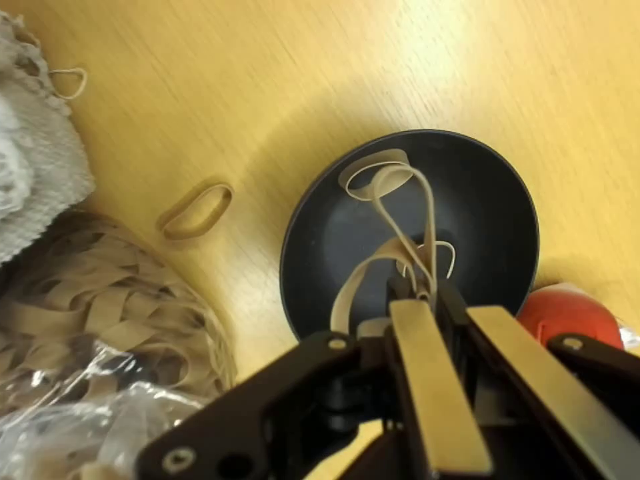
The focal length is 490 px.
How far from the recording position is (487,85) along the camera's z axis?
1.124 feet

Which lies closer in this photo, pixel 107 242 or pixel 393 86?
pixel 107 242

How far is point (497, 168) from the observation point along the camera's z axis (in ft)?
1.039

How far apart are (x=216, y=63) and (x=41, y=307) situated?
0.573 ft

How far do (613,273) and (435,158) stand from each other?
0.209 m

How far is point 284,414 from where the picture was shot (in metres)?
0.095

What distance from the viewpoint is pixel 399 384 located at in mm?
99

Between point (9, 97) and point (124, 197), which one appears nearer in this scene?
point (9, 97)

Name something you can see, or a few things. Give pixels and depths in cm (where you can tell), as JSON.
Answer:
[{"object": "loose band", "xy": [196, 212]}, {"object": "black bowl", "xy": [486, 200], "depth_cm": 34.7}]

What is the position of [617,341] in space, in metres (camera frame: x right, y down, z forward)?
(0.218, 0.075, 0.353)

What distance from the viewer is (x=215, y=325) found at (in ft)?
1.063

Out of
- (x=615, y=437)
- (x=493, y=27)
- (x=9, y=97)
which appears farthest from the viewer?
(x=493, y=27)

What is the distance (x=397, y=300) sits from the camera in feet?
0.491

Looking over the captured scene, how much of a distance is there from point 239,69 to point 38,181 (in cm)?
13.9

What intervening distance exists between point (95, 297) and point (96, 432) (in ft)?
0.250

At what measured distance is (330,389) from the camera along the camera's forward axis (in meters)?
0.110

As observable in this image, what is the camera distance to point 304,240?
335 millimetres

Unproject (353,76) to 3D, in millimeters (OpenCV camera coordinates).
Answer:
(23, -109, 326)
